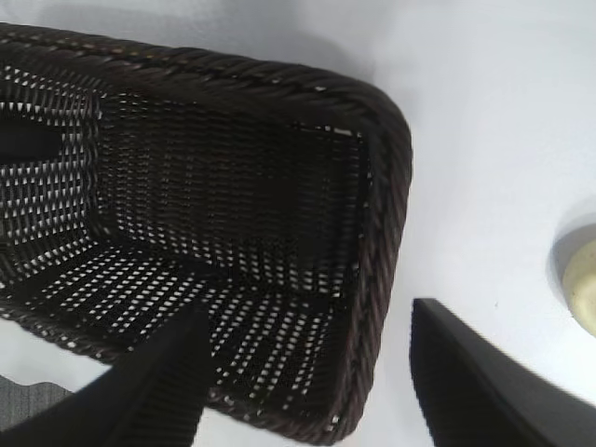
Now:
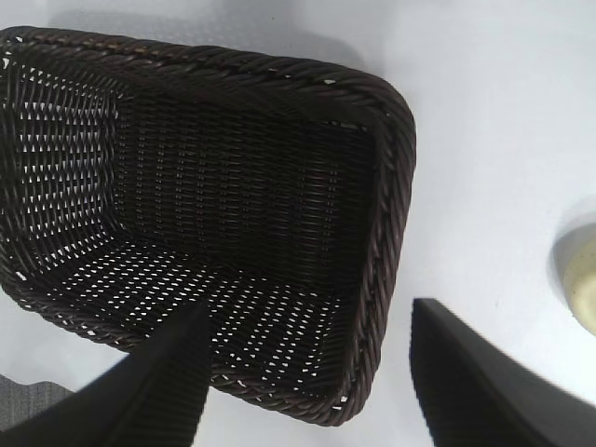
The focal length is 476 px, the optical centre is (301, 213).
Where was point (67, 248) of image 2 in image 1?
[48, 254]
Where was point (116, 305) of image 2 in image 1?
[98, 316]
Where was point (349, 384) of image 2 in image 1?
[341, 404]
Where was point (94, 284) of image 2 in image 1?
[75, 292]
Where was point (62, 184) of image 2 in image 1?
[43, 188]
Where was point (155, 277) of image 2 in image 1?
[139, 286]
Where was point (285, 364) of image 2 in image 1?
[274, 380]
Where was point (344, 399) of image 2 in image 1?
[335, 419]
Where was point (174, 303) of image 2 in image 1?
[159, 313]
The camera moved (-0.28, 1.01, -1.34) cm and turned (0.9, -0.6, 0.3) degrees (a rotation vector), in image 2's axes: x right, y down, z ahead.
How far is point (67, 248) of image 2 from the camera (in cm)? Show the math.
In image 1: (48, 254)
Lens distortion: small
Without the rotation = (48, 254) rotated by (-0.9, 0.6, -0.3) degrees = (54, 263)
Shift in y = 263 - 248 = 15 px
Pixels from centre = 263 - 213 = 50 px
Depth = (focal length * move down - pixels from centre * move ahead) / shift = (476 * 1.01 - 50 * (-1.34)) / 15 = (480.76 - (-67)) / 15 = 547.76 / 15 = 36.5 cm
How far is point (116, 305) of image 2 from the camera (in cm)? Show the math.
In image 1: (98, 316)
Lens distortion: small
Without the rotation = (98, 316) rotated by (-0.9, 0.6, -0.3) degrees = (104, 324)
Shift in y = 324 - 305 = 19 px
Pixels from centre = 324 - 213 = 111 px
Depth = (focal length * move down - pixels from centre * move ahead) / shift = (476 * 1.01 - 111 * (-1.34)) / 19 = (480.76 - (-148.74)) / 19 = 629.5 / 19 = 33.1 cm
